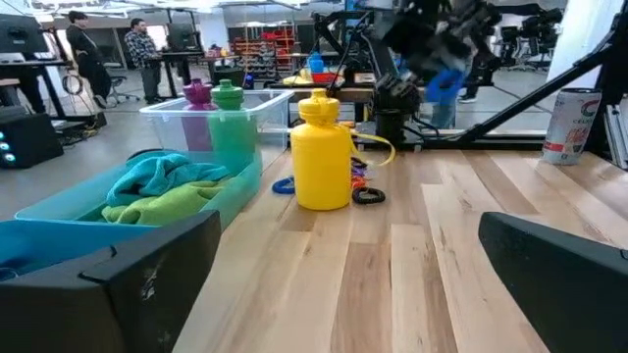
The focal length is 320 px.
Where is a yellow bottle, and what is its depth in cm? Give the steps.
Position in the image: (321, 145)
Edges: (316, 88), (327, 208)
Apparent size = √((327 - 316)² + (208 - 88)²) = 121 px
True size ≈ 18.2 cm
Distance from the camera = focal length · true size / apparent size = 320 · 18.2 / 121 = 48.1 cm
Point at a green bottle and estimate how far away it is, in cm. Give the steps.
Position in the image: (232, 122)
Edges: (231, 152), (235, 87)
Apparent size = √((235 - 231)² + (152 - 87)²) = 65 px
True size ≈ 12.0 cm
Distance from the camera = focal length · true size / apparent size = 320 · 12.0 / 65 = 59.1 cm
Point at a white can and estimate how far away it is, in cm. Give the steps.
Position in the image: (576, 106)
Edges: (560, 164), (581, 89)
Apparent size = √((581 - 560)² + (164 - 89)²) = 78 px
True size ≈ 14.9 cm
Distance from the camera = focal length · true size / apparent size = 320 · 14.9 / 78 = 61.1 cm
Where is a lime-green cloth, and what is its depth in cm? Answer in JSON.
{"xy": [155, 210], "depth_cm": 39.6}
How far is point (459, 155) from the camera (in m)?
0.710
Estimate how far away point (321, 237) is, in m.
0.434
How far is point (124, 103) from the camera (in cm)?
404.1
